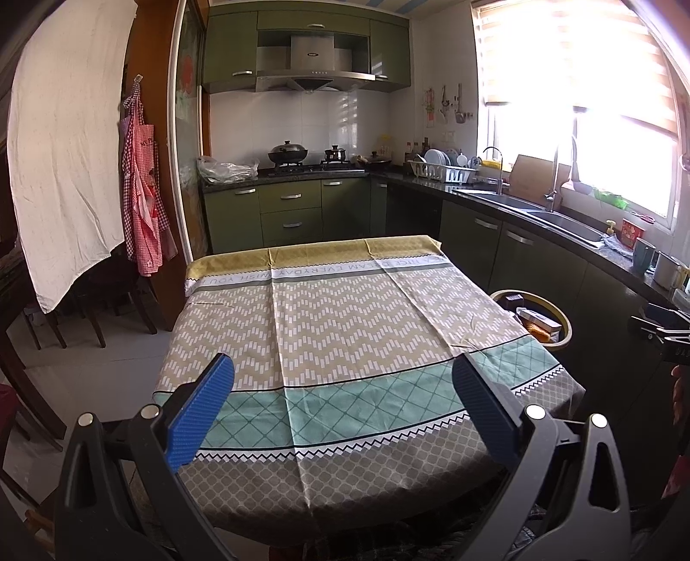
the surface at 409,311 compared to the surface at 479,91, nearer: The surface at 409,311
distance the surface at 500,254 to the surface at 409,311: 29.0 in
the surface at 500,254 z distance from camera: 37.0 in
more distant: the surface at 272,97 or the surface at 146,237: The surface at 272,97
